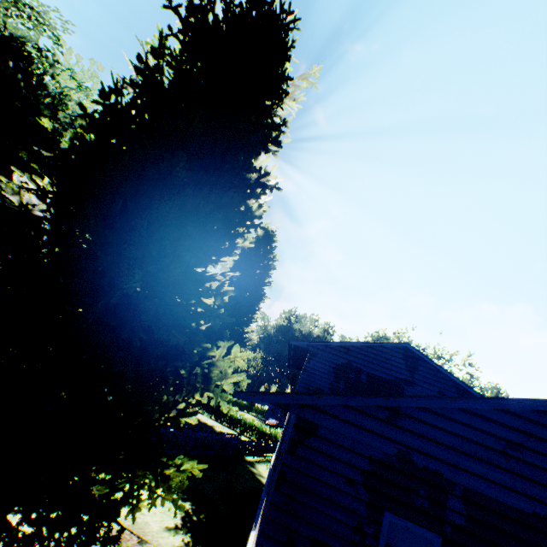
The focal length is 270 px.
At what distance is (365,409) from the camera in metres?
5.98

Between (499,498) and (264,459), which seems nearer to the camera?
(499,498)

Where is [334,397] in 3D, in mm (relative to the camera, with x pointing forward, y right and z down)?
(5566, 1244, 2514)

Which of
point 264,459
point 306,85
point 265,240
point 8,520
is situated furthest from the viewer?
point 265,240

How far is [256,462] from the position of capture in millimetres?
21875

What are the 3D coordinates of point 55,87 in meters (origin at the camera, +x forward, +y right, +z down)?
(28.48, -22.74, -19.36)

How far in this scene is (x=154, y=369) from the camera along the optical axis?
5.18 m

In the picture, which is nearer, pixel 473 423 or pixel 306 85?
pixel 473 423

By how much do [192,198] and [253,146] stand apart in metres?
2.07

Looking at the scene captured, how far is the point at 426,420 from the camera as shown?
5.85 meters

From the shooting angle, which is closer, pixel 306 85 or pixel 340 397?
pixel 340 397

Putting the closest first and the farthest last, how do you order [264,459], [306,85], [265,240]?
1. [306,85]
2. [264,459]
3. [265,240]

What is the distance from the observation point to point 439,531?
16.6 feet

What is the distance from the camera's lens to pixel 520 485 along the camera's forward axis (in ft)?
17.4

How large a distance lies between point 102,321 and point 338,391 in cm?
1354

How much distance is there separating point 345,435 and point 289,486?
1501 mm

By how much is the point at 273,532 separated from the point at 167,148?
792 cm

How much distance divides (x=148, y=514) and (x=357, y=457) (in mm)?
7758

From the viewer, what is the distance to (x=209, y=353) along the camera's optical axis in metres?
5.27

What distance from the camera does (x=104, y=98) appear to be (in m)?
5.51

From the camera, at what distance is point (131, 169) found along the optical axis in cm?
550

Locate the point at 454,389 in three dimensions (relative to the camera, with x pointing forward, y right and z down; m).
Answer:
(15.09, 9.98, 6.39)

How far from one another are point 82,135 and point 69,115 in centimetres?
3148
